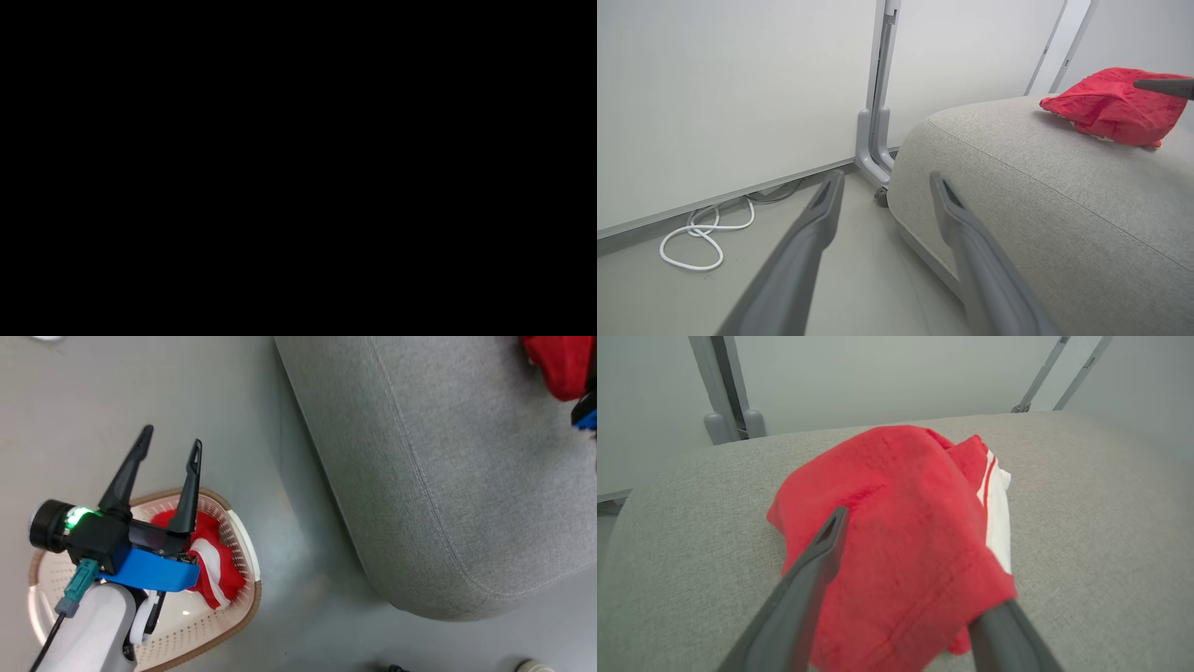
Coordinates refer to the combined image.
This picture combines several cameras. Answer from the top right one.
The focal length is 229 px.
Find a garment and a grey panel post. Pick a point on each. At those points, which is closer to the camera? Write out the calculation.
Garment: at (1110, 107), depth ≈ 31.3 cm
Grey panel post: at (877, 117), depth ≈ 72.1 cm
Compare the depths: 31.3 < 72.1
Closer to the camera: garment
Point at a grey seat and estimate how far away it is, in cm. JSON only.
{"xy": [1040, 196], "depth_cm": 27.7}
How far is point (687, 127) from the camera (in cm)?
41.8
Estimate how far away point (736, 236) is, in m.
0.526
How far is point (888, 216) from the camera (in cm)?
65.4
